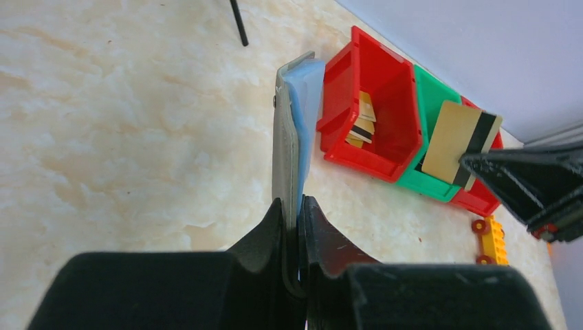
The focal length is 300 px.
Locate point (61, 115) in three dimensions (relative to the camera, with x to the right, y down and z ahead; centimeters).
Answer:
(-20.0, -4.2, 24.9)

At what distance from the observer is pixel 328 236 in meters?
0.098

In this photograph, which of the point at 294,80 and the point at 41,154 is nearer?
the point at 294,80

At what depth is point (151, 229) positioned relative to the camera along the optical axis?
259mm

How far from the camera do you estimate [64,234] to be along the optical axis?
226 millimetres

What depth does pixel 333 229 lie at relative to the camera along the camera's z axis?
0.346 ft

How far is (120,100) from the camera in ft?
0.917

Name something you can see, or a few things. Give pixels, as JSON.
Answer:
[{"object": "card holder", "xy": [289, 137]}]

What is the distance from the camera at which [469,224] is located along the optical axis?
53.5cm

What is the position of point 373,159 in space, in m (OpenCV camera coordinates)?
(0.099, -0.007, 0.383)

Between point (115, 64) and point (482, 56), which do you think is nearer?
point (115, 64)

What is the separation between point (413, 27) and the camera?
582 mm

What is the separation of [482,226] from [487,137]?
1.050ft

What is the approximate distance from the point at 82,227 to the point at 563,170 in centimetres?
38.6

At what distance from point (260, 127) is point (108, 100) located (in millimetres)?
156

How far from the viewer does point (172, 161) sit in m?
0.288

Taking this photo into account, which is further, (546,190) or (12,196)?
(546,190)

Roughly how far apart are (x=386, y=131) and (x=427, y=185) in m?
0.100
